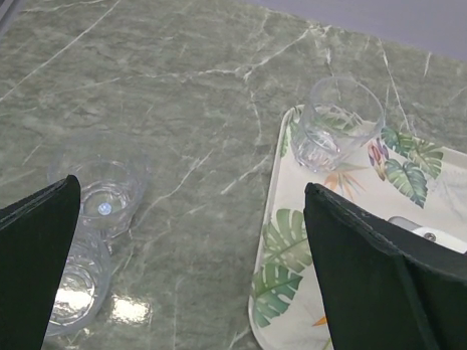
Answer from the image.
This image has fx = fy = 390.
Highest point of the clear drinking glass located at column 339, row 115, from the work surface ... 0.053 m
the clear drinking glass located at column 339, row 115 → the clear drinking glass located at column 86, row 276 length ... 0.356 m
